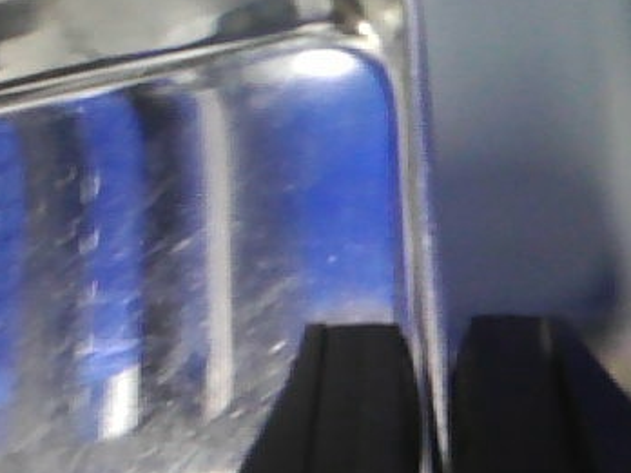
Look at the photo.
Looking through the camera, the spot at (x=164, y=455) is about 20.9cm away.
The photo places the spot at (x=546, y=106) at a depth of 27.7cm.
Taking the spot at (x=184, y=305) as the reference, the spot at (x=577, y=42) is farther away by 7.1cm.
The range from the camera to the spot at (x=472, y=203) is 26.8cm.
